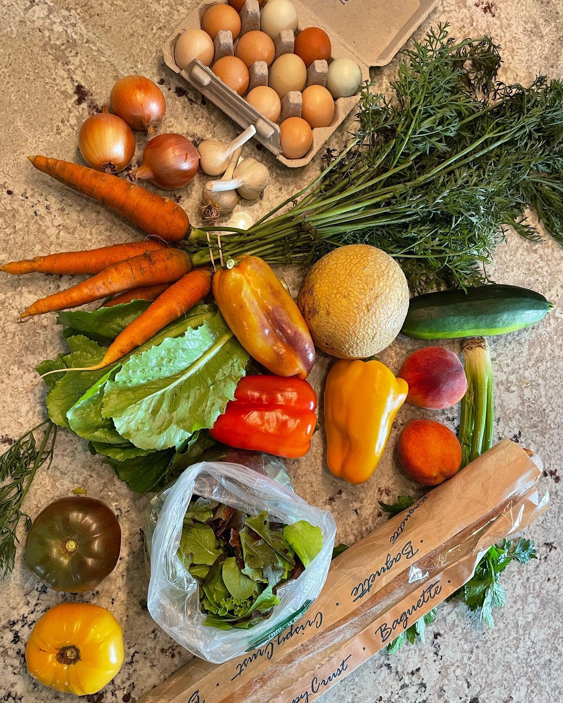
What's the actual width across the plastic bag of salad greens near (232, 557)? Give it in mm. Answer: Around 200 mm, I'd say.
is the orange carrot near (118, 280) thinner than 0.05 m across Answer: Yes.
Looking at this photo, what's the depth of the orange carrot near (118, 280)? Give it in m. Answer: Roughly 0.775 m.
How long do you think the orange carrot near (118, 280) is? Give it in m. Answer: Roughly 0.197 m.
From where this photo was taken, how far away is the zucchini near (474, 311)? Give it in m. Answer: It's roughly 0.880 m from the lens.
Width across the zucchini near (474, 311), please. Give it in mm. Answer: Looks like 59 mm.
